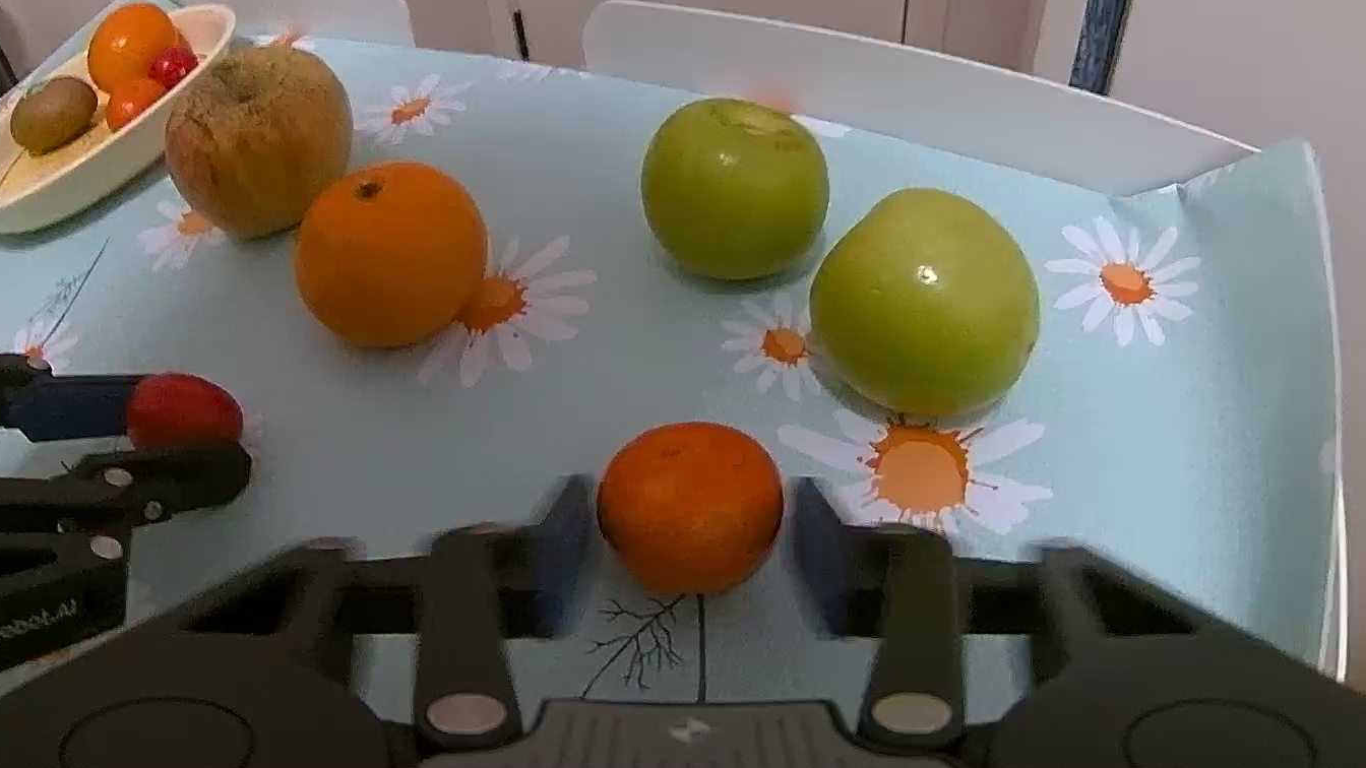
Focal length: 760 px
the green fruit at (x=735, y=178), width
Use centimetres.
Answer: The green fruit at (x=735, y=178): about 5.1 cm.
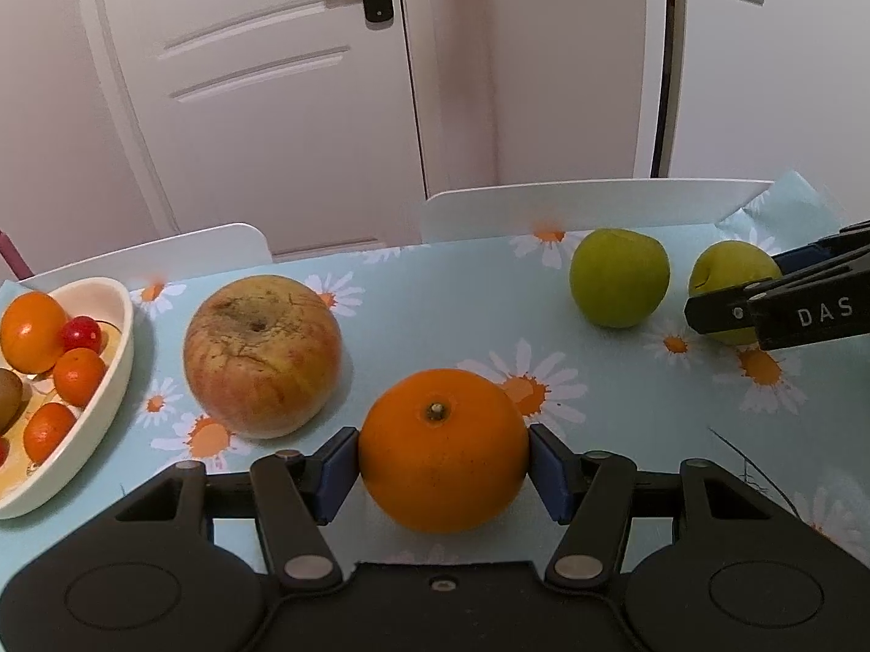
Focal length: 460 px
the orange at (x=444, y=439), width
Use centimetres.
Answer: The orange at (x=444, y=439): about 5.1 cm.
